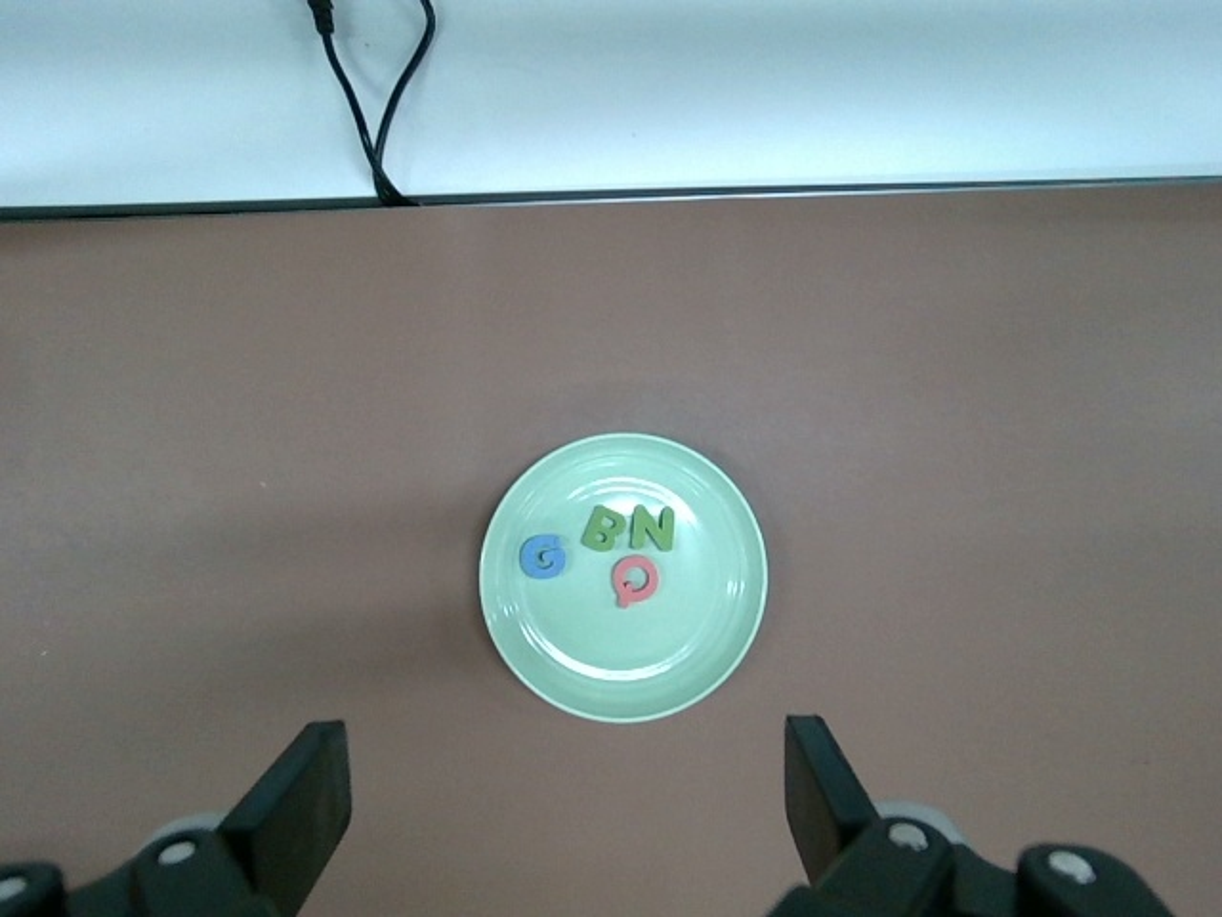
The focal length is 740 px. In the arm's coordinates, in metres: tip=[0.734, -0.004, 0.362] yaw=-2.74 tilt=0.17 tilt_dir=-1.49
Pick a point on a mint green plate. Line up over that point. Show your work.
Mint green plate: at (625, 648)
Going straight down, the gripper lands at: (568, 572)
Gap right in the image ≈ 0.039 m
Gap up in the image ≈ -0.054 m
Image right, in the arm's axes = (cos(yaw), sin(yaw)) = (cos(-2.74), sin(-2.74)) = (-0.920, -0.391)
Image up, in the arm's axes = (-sin(yaw), cos(yaw)) = (0.391, -0.920)
Move = gap right × image right + gap up × image up = 0.039 × (-0.920, -0.391) + (-0.054) × (0.391, -0.920) = (-0.057, 0.034) m
Target = tip + move = (0.734, -0.004) + (-0.057, 0.034) = (0.677, 0.030) m
Length of the move = √((-0.057)² + 0.034²) = 0.066 m
Lined up before the move (within 0.02 m)? 0.066 ≥ 0.02, so no
